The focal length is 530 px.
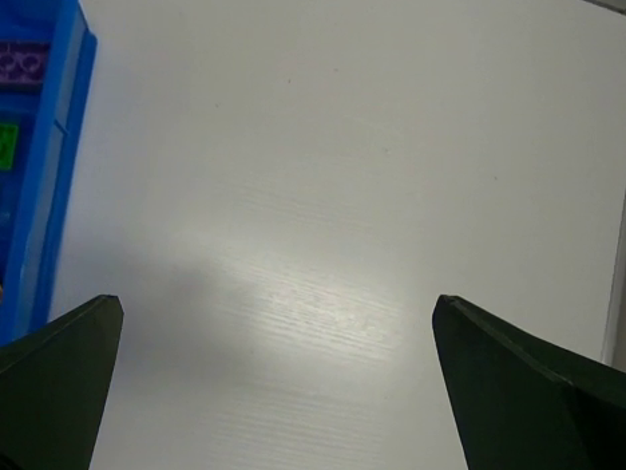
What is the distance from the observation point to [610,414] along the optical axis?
71mm

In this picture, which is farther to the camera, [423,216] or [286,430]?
[423,216]

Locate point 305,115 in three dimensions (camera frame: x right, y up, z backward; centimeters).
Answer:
(-0.6, 9.7, -42.8)

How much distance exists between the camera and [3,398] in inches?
3.28

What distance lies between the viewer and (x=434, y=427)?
428 mm

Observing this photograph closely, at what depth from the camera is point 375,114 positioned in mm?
441

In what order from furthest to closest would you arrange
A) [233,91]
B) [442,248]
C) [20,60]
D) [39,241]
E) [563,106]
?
1. [563,106]
2. [442,248]
3. [233,91]
4. [20,60]
5. [39,241]

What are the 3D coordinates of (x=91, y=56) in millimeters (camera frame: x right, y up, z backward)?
(-169, 136, -389)

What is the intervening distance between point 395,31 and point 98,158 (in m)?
0.268

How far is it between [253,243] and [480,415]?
0.306m

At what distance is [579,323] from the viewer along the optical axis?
46.6cm

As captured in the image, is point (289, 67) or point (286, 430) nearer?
point (286, 430)

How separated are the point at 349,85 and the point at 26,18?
25.1cm

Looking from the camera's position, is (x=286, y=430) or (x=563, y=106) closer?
(x=286, y=430)

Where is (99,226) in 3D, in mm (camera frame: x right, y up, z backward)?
(-159, 6, -384)

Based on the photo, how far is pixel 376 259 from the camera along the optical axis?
43.0cm

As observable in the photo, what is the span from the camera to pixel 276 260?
41.2 cm

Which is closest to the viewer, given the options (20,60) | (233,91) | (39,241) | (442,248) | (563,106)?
(39,241)

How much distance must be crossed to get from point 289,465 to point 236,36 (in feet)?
1.110

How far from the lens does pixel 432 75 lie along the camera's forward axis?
0.457 meters

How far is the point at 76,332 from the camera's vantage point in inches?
4.48

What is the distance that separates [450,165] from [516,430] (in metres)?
0.374

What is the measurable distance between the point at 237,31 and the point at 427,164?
0.627ft
